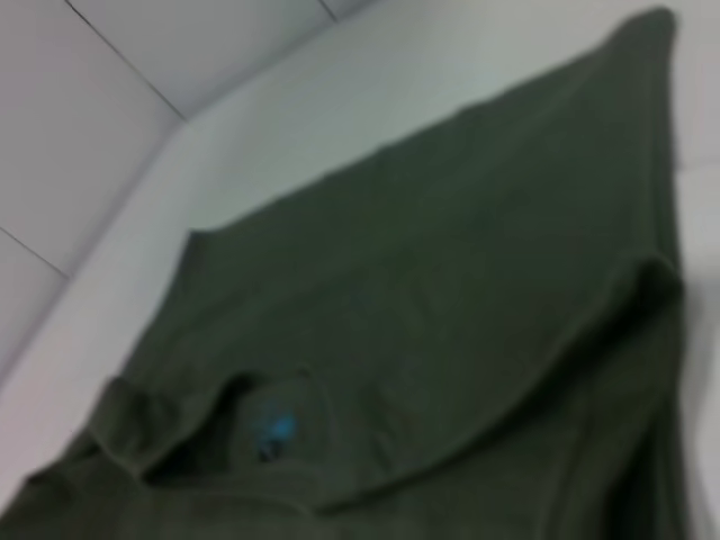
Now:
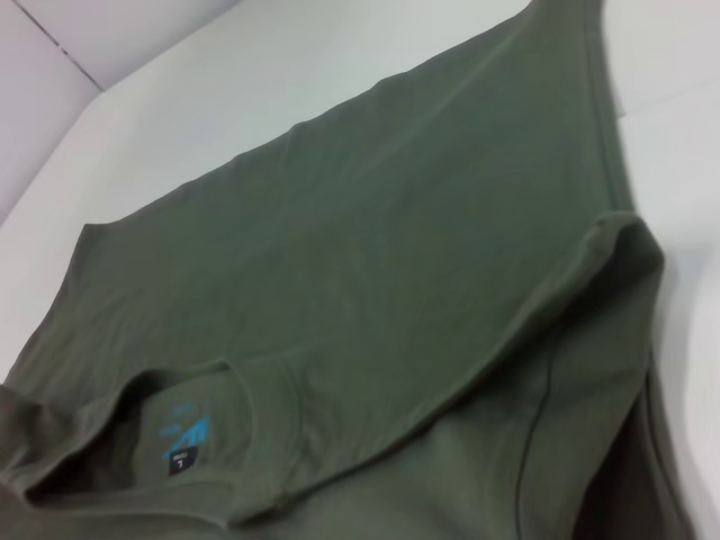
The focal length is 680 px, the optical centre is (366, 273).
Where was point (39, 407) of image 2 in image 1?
[149, 399]
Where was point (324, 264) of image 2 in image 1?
[401, 284]
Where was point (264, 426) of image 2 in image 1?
[344, 430]
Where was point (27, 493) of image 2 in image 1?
[143, 475]
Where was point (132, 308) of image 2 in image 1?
[230, 312]
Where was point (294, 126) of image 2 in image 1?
[378, 146]
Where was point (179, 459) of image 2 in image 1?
[268, 451]
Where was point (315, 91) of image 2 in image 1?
[400, 113]
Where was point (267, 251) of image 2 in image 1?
[350, 267]
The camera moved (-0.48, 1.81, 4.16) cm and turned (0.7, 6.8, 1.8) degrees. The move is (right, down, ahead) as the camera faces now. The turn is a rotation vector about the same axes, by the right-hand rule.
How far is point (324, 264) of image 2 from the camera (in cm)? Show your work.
Same point in image 1: (401, 284)
Lens distortion: small
With the camera's turn undone = (401, 284) rotated by (-0.7, -6.8, -1.8) degrees = (321, 292)
Disparity in y = 292 - 264 = 28 px
Pixels from centre = 292 - 273 = 19 px
Depth = (focal length * move down - pixels from centre * move ahead) / disparity = (680 * 1.81 - 19 * 4.16) / 28 = (1230.8 - 79.04) / 28 = 1151.76 / 28 = 41.1 cm
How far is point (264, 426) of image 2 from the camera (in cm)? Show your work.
Same point in image 1: (344, 430)
Lens distortion: small
With the camera's turn undone = (344, 430) rotated by (-0.7, -6.8, -1.8) degrees = (268, 442)
Disparity in y = 442 - 426 = 16 px
Pixels from centre = 442 - 273 = 169 px
Depth = (focal length * move down - pixels from centre * move ahead) / disparity = (680 * 1.81 - 169 * 4.16) / 16 = (1230.8 - 703.04) / 16 = 527.76 / 16 = 33.0 cm
